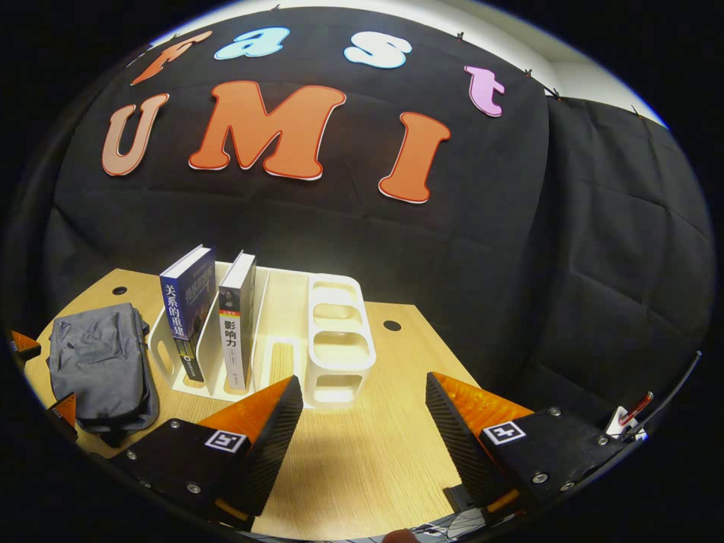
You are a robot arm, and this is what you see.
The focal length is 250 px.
Give the depth of point (400, 123) relative to the camera. A rough figure will do.
About 518 mm.

Which has the larger distance to the camera, point (192, 335) or point (424, 112)?
Point (424, 112).

What distance separates point (342, 220) from the camera? A rough figure will do.
Roughly 640 mm.

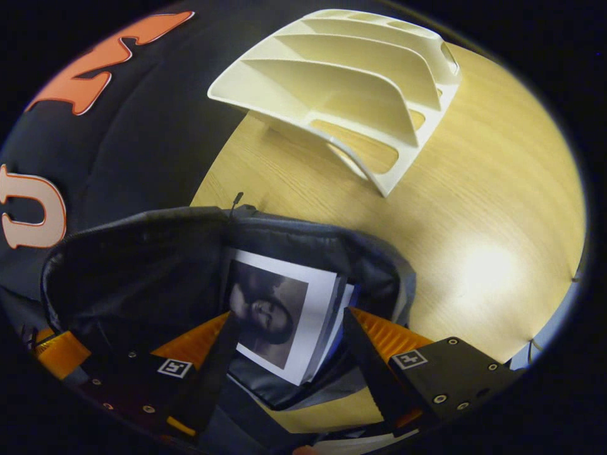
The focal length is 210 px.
Give the depth of point (389, 156) relative to the camera. A rough figure will do.
About 230 mm.

What distance separates point (257, 202) from the camera? A rough figure will do.
Roughly 364 mm.

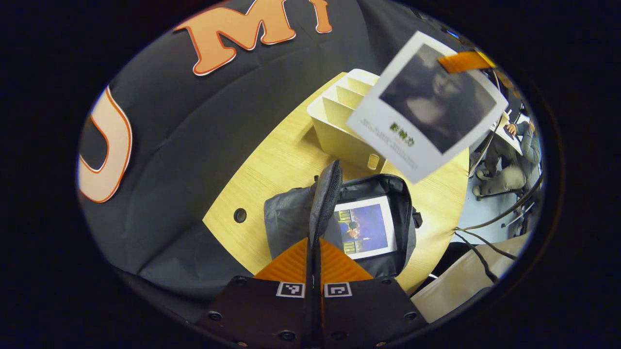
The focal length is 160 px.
Give the depth of point (324, 65) relative to the camera. A rough figure will do.
About 545 mm.

What distance separates point (307, 123) from the camera? A rough figure will do.
Roughly 586 mm.

